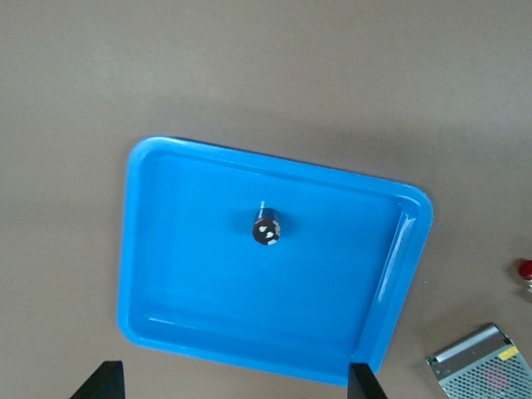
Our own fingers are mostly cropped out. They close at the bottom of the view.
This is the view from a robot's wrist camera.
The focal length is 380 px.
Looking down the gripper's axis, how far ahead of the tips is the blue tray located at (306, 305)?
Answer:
0.315 metres
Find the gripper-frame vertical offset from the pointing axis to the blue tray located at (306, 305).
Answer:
0.048 metres down
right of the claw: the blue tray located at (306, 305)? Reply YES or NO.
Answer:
YES
